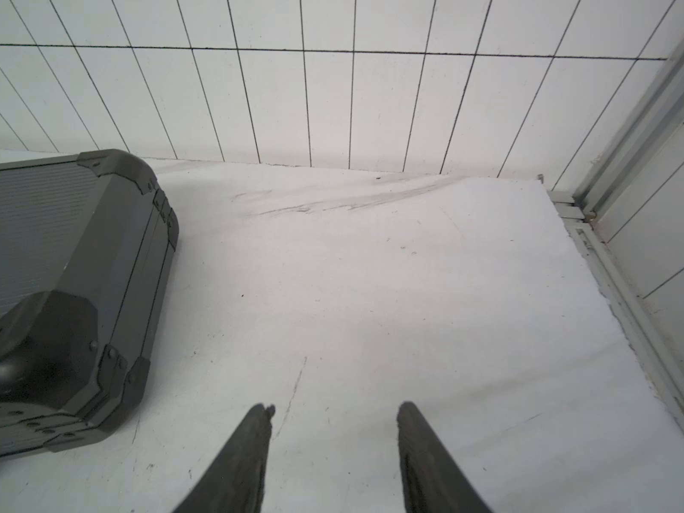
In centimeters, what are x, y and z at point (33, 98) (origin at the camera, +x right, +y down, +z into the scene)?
(-43.6, -20.9, 39.2)

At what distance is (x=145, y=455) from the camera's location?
193mm

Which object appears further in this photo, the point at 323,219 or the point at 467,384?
the point at 323,219

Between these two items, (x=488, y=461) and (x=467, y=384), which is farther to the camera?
(x=467, y=384)

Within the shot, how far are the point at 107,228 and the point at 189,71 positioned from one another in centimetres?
25.0

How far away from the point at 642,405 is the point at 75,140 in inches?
28.39

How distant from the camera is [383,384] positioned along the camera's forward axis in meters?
0.228

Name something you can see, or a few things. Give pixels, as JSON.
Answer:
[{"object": "case", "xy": [22, 266]}]

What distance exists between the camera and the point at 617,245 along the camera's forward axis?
0.383m

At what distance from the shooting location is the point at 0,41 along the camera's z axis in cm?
35.0

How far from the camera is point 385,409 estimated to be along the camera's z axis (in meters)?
0.216

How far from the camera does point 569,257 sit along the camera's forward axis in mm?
323

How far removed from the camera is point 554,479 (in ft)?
0.631

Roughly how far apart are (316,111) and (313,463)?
1.149 feet

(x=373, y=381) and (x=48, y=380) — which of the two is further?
(x=373, y=381)

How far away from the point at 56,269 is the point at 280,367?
0.157 m

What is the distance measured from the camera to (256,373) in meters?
0.232

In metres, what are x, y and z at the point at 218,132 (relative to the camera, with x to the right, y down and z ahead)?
(-0.174, -0.162, 0.397)
